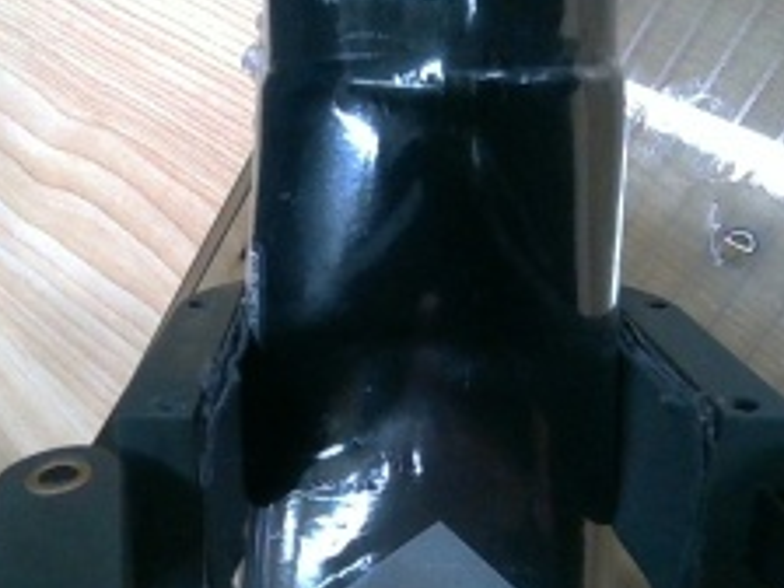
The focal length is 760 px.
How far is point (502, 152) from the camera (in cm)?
7.4
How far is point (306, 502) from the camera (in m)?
0.08
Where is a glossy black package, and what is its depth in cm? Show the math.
Location: (435, 250)
Endpoints: (248, 292), (612, 303)
Size in pixels = √((612 - 248)² + (303 - 292)²) = 364 px
Real size ≈ 3.9 cm
Depth = focal length × real size / size in pixels = 760 × 3.9 / 364 = 8.1 cm
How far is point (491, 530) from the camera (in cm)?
7.7
